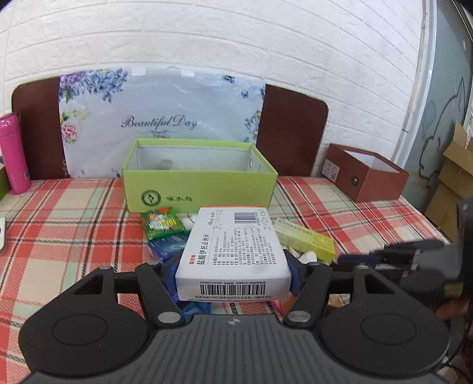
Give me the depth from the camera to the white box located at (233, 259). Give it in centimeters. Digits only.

12.9

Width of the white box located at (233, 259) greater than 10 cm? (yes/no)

no

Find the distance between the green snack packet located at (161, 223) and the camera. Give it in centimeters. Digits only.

33.9

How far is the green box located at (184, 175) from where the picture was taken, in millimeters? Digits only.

354

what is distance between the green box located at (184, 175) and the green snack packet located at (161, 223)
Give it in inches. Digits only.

3.4

